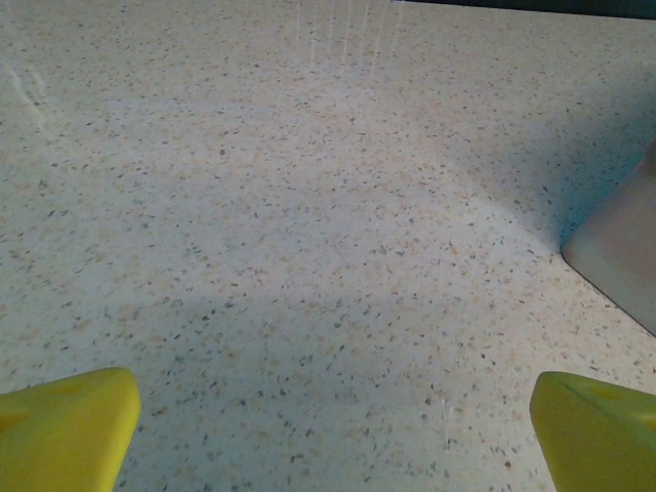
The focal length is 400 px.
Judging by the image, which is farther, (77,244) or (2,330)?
(77,244)

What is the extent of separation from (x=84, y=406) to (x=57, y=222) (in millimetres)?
176

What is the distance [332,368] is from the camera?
0.180 m

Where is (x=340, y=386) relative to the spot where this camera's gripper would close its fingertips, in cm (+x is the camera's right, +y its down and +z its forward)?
(0.4, 2.8, 8.2)

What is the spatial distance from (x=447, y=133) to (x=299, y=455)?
0.753ft

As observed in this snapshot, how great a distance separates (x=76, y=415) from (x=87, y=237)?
0.534 feet

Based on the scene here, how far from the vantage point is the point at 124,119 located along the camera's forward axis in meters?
0.268

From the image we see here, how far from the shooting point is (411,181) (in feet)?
0.833

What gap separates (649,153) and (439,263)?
105mm

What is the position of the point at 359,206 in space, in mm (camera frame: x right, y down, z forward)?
(19, -23, 238)

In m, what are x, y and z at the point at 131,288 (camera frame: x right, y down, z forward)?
(-0.097, 0.021, 0.195)

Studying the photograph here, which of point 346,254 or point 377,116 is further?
point 377,116

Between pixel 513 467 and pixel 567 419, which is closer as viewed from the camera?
pixel 567 419

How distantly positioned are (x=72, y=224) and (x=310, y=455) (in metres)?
0.172

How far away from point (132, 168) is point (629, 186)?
26.6 cm

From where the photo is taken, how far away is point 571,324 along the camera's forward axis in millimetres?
202

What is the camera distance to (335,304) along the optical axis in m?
0.198

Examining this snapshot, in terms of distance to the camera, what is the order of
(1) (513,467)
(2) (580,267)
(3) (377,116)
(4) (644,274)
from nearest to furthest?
(1) (513,467) < (4) (644,274) < (2) (580,267) < (3) (377,116)

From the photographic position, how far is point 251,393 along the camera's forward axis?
170 mm

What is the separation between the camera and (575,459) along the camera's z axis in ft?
0.257

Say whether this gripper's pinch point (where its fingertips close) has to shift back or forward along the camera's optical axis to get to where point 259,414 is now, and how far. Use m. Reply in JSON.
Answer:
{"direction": "forward", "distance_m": 0.073}

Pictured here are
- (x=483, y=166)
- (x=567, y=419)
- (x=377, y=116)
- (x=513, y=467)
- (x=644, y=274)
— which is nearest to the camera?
(x=567, y=419)

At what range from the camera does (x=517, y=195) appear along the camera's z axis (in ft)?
0.835

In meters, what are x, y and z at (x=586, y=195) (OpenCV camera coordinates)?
(0.170, -0.033, 0.259)

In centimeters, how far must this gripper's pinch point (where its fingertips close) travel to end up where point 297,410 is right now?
8.4

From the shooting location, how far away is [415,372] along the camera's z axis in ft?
0.595

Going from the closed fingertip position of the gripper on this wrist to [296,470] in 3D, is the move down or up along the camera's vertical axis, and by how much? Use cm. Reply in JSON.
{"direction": "down", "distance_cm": 5.4}
